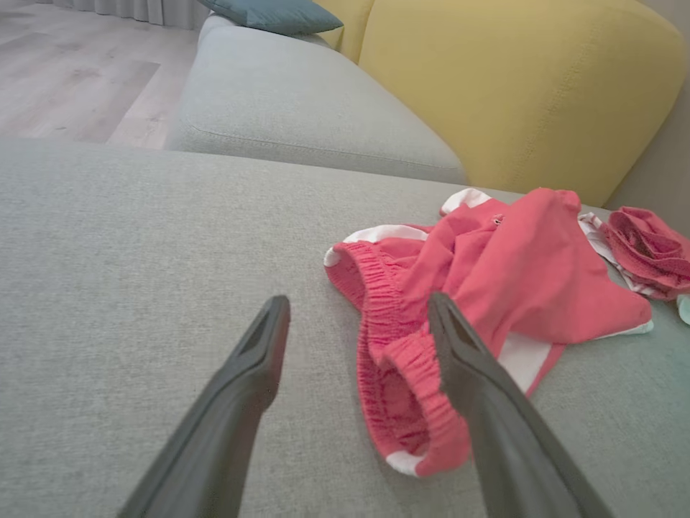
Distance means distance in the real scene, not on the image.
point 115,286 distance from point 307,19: 1653 mm
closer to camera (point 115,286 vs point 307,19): Point 115,286
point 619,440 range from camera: 204 mm
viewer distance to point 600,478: 183 mm
